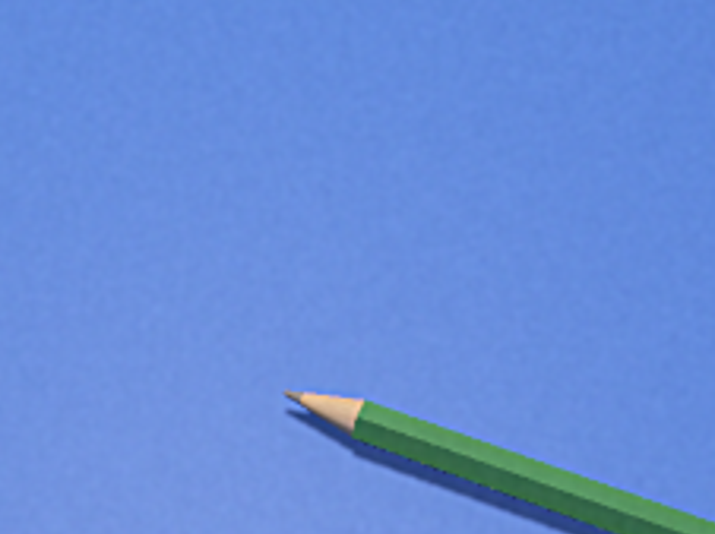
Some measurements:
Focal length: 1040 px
Report the depth value at the pencil at 555,488.
Answer: Roughly 8.4 inches.
How far away does pixel 169,244 sit from the point where this was shot?
Answer: Roughly 10.5 inches.
What distance separates pixel 210,251 from the camera?
Answer: Roughly 10.5 inches.
Identify the one closer to the camera: pixel 343,45 or pixel 365,406.
Answer: Pixel 365,406.
Which is closer to the camera if you compare pixel 355,55 and pixel 283,273?
Answer: Pixel 283,273.
Depth estimate for pixel 605,150, please.
Answer: Roughly 11.8 inches.
